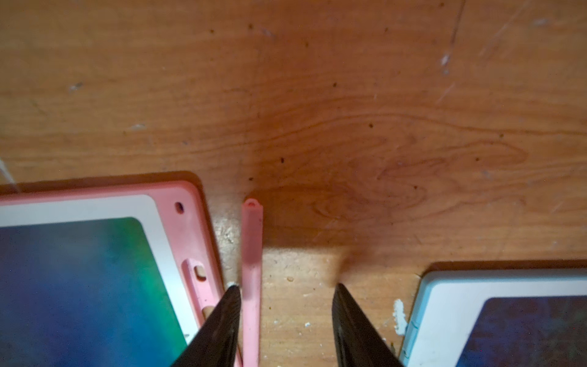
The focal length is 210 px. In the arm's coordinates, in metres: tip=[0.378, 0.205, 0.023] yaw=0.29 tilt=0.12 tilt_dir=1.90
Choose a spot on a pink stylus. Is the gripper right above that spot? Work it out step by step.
Pink stylus: at (251, 224)
Where the gripper would land: (290, 285)
Offset right in the picture ≈ -0.017 m
Offset up in the picture ≈ 0.032 m
Picture right, in the arm's axes = (cos(yaw), sin(yaw)) = (cos(0.29), sin(0.29)) = (0.958, 0.286)
Picture up, in the arm's axes = (-sin(yaw), cos(yaw)) = (-0.286, 0.958)
Move = offset right × picture right + offset up × picture up = -0.017 × (0.958, 0.286) + 0.032 × (-0.286, 0.958) = (-0.025, 0.026) m
Target = tip + move = (0.378, 0.205) + (-0.025, 0.026) = (0.353, 0.231) m
Distance to move = √((-0.025)² + 0.026²) = 0.036 m
Lined up (within 0.02 m)? 0.036 ≥ 0.02, so no
